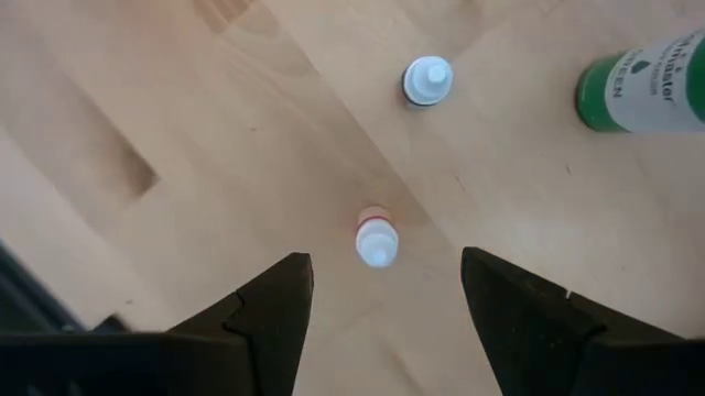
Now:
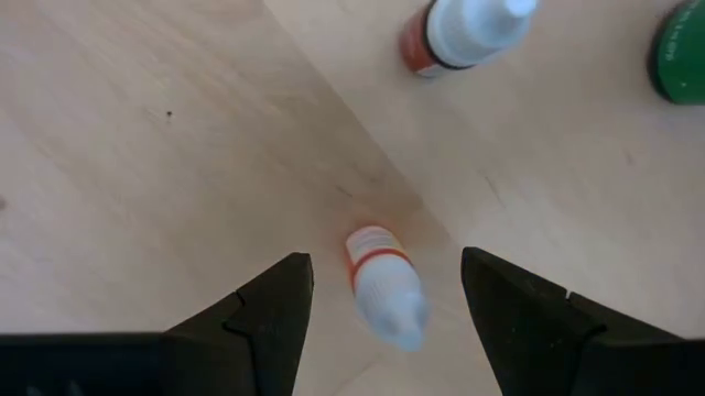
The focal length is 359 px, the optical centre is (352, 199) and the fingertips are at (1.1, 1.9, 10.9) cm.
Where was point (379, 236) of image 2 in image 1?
[378, 212]
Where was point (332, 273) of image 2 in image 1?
[347, 238]
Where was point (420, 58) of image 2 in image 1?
[404, 100]
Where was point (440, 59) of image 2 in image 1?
[413, 101]
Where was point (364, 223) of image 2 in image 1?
[369, 204]
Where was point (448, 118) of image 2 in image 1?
[430, 136]
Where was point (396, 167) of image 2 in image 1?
[393, 168]
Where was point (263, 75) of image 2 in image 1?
[313, 109]
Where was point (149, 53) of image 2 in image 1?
[246, 92]
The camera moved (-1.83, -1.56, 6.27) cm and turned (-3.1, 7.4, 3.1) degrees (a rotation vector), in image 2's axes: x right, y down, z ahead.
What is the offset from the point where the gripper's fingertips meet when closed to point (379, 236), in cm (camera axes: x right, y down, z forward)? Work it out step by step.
In image 1: (378, 212)
Lens distortion: small
With the camera's turn undone = (378, 212) rotated by (3.1, -7.4, -3.1) degrees = (332, 192)
Shift in x = 332 - 379 = -47 px
Pixels from centre = 332 - 352 = -20 px
Depth = (focal length * move right - pixels from centre * move ahead) / shift = (359 * (-1.83) - (-20) * 6.27) / (-47) = (-656.97 - (-125.4)) / (-47) = -531.57 / (-47) = 11.3 cm
Right of the camera = (x - centre x) * depth / focal length = (379 - 352) * 11.3 / 359 = 0.8 cm
Down from the camera = (y - centre y) * depth / focal length = (236 - 199) * 11.3 / 359 = 1.2 cm
From the fingertips = (right, down, depth) - fingertips = (0.8, 1.2, 11.3) - (1.1, 1.9, 10.9) = (-0.3, -0.7, 0.4) cm
Between the fingers? maybe
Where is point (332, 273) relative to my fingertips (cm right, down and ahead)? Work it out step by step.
In image 1: (347, 238)
Lens distortion: small
With the camera's turn undone = (347, 238) rotated by (3.1, -7.4, -3.1) degrees = (302, 220)
Shift in y = 220 - 273 = -53 px
Pixels from centre = 220 - 199 = 21 px
Depth = (focal length * move down - pixels from centre * move ahead) / shift = (359 * (-1.56) - 21 * 6.27) / (-53) = (-560.04 - 131.67) / (-53) = -691.71 / (-53) = 13.1 cm
Right of the camera = (x - centre x) * depth / focal length = (332 - 352) * 13.1 / 359 = -0.7 cm
Down from the camera = (y - centre y) * depth / focal length = (273 - 199) * 13.1 / 359 = 2.7 cm
From the fingertips = (right, down, depth) - fingertips = (-0.7, 2.7, 13.1) - (1.1, 1.9, 10.9) = (-1.8, 0.8, 2.2) cm
Between the fingers? no
